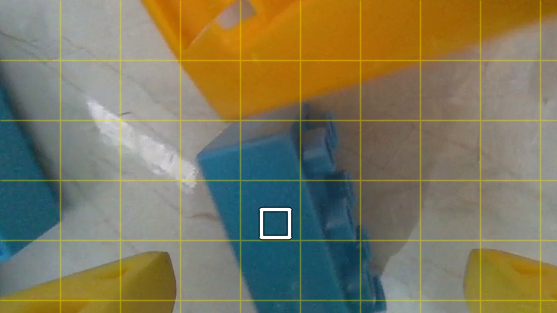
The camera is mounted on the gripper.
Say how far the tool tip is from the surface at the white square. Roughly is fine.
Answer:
1 inch
